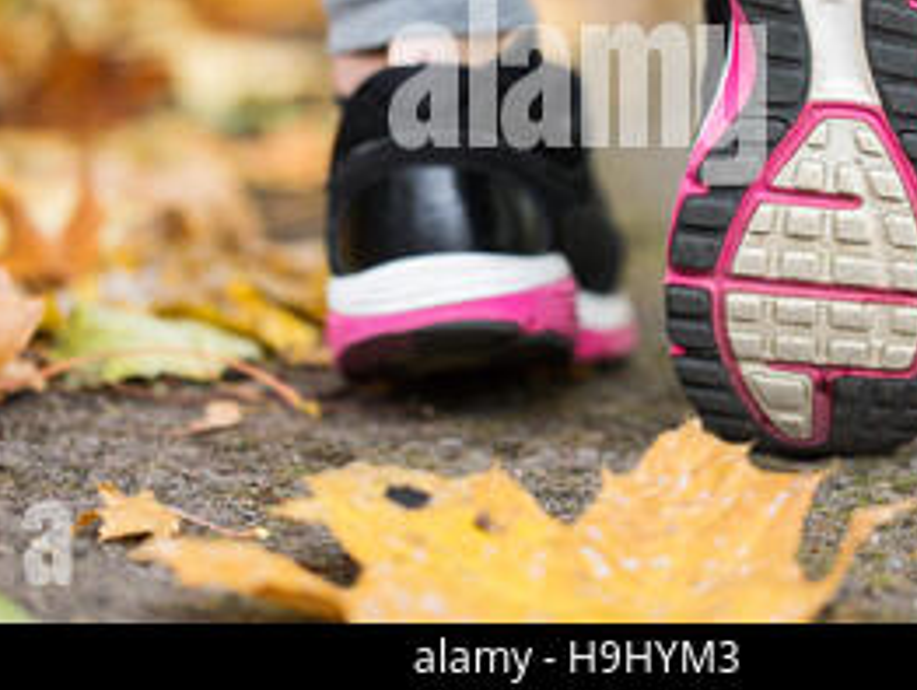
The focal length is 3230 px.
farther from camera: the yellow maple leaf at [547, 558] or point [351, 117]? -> That would be point [351, 117].
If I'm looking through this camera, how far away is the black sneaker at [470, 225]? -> Somewhere near 98.9 cm.
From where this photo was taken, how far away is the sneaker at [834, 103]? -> 93.0 cm, roughly.
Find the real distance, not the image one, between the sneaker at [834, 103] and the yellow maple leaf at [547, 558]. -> Straight line: 17.8 cm.
